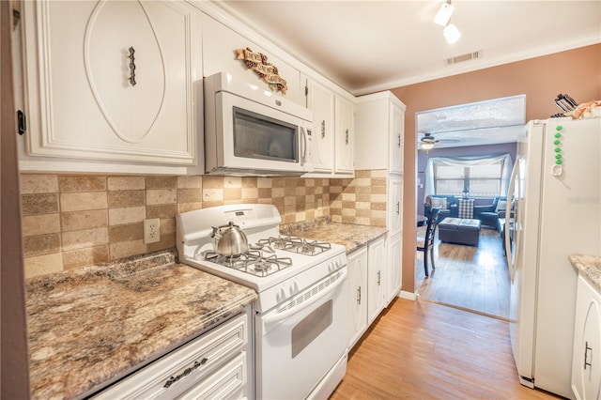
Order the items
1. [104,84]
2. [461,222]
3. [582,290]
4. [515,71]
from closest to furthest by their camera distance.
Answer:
[104,84] → [582,290] → [515,71] → [461,222]

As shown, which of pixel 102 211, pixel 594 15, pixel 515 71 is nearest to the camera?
pixel 102 211

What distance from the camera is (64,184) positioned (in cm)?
104

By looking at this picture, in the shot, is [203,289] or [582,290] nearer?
[203,289]

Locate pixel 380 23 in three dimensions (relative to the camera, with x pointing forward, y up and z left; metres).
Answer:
(1.76, 1.22, -0.55)

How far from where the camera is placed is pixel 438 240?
584 cm

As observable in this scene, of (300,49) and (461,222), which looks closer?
(300,49)

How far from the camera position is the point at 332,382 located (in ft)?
5.21

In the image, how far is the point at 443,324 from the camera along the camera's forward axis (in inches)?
93.3

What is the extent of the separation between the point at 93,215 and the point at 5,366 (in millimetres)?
919

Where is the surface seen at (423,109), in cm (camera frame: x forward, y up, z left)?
(265, 94, -127)

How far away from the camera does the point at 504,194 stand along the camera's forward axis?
7160mm

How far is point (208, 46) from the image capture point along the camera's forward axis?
1.21 meters

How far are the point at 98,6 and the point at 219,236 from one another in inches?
40.2

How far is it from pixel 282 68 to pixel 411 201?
1.98 metres

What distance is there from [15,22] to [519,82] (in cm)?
312

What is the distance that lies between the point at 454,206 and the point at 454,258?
3.63 meters

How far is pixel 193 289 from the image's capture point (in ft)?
3.38

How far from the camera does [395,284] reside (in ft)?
8.93

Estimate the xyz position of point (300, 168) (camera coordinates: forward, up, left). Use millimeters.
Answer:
(1620, 199, -3)

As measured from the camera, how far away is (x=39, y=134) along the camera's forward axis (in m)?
0.75

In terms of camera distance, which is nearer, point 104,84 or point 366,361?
point 104,84

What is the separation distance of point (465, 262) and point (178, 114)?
4622 mm
